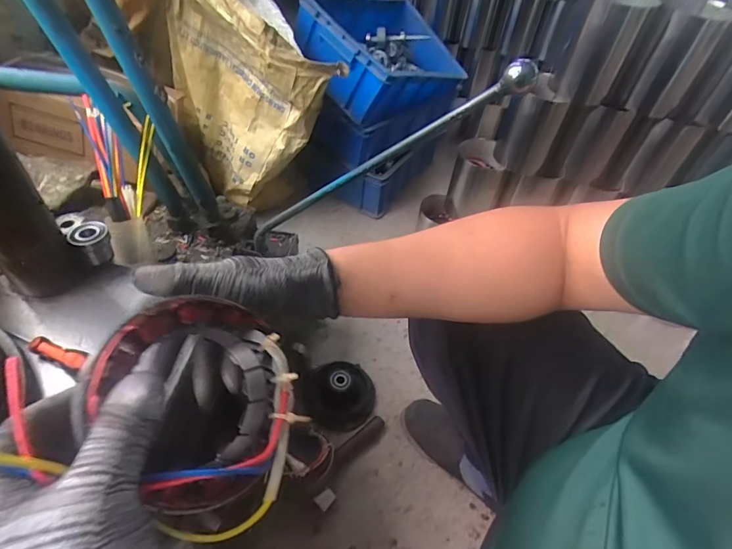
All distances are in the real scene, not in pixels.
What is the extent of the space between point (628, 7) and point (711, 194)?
61.4 cm

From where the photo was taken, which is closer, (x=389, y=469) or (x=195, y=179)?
(x=195, y=179)

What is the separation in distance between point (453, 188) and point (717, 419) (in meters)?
0.91

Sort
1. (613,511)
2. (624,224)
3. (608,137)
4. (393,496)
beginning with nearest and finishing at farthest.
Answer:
(613,511) → (624,224) → (393,496) → (608,137)

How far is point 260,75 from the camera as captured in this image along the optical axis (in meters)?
0.92

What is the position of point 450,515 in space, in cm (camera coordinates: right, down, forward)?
(14.9, 42.6, 76.5)

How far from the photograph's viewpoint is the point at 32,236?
0.42 meters

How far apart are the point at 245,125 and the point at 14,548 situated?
96.8 cm

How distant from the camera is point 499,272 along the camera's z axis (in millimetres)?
382

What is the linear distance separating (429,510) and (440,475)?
65 mm

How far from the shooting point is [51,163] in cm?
68.7

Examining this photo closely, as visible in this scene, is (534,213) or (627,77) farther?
(627,77)

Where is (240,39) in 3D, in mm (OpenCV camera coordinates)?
(-257, -481, 887)

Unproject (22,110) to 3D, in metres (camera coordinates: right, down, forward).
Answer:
(-0.677, -0.323, 0.855)

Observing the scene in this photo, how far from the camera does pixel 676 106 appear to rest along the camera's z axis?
802 millimetres

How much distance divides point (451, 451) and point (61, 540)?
67.6 centimetres

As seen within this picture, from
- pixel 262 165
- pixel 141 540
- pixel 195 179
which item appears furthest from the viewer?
pixel 262 165

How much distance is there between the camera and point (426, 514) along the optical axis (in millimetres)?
761

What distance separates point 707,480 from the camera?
0.23 metres

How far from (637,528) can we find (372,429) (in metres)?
0.62

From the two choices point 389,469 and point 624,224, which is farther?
point 389,469

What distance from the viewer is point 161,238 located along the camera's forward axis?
639 millimetres

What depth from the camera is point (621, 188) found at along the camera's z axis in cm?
90.5
